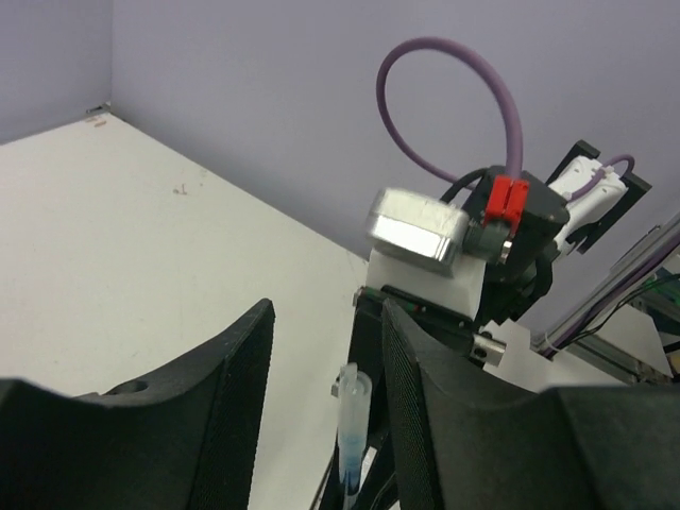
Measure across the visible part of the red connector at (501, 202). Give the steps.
Real size ≈ 1.4 cm
Endpoints: (489, 199), (523, 208)
Size in pixels = √((523 - 489)² + (208 - 199)²) = 35 px
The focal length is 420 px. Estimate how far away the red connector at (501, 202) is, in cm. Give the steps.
Depth = focal length · real size / size in pixels = 420 · 1.4 / 35 = 16.8 cm
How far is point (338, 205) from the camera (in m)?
0.82
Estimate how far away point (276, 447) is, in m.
0.49
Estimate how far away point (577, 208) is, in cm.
40.6
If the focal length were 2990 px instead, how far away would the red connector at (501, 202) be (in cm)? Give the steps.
Depth = focal length · real size / size in pixels = 2990 · 1.4 / 35 = 119.6 cm
